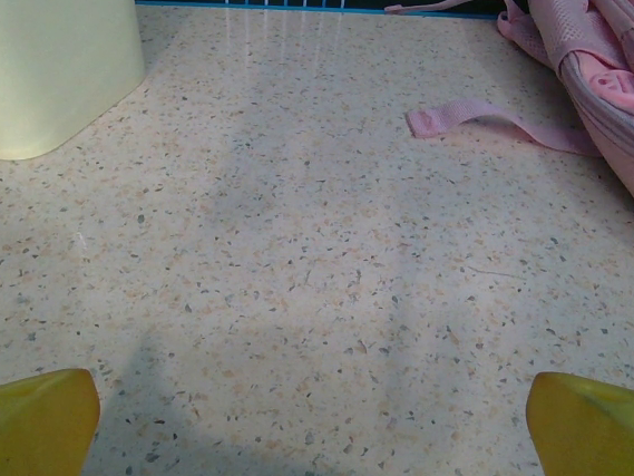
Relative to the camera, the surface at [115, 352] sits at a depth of 16.4 centimeters.
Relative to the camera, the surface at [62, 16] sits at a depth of 20.5 centimeters.
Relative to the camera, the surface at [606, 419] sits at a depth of 7.1 centimeters.
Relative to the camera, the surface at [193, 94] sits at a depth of 28.2 centimeters.
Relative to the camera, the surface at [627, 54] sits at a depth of 28.6 centimeters.
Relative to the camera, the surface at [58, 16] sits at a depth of 20.3 centimeters.
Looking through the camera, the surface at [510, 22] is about 37.6 centimeters away.
